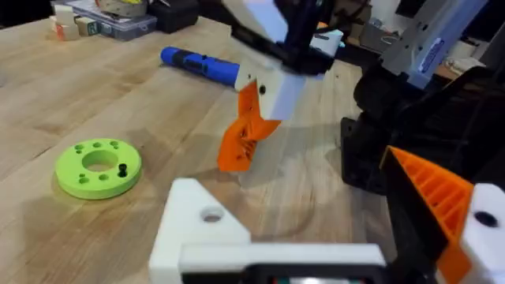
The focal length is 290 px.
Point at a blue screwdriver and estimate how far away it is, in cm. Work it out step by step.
Location: (200, 65)
Edges: (196, 74), (201, 55)
Span in the image = sqrt((201 - 196)**2 + (74 - 55)**2) = 20 px
True span ~ 3.9 cm
Depth = focal length * true span / span in the image = 290 * 3.9 / 20 = 56.5 cm
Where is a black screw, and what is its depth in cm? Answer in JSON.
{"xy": [122, 169], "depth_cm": 32.3}
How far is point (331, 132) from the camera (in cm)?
54.6
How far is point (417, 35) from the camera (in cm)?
37.7
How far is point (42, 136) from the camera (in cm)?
36.9
